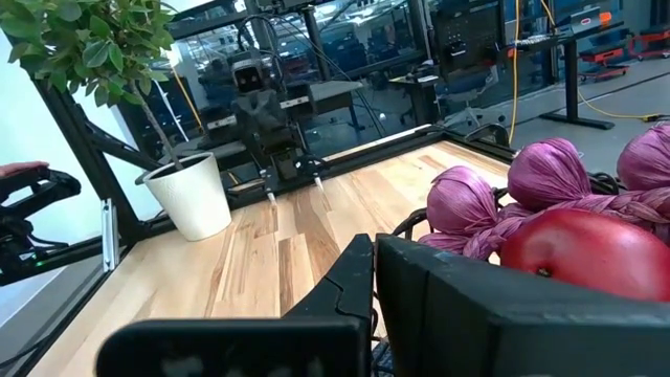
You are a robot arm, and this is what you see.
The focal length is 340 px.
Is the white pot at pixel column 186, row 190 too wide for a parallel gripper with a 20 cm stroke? no
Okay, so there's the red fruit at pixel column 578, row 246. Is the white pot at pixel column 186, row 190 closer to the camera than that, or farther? farther
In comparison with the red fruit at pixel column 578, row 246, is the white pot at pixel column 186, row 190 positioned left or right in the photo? left
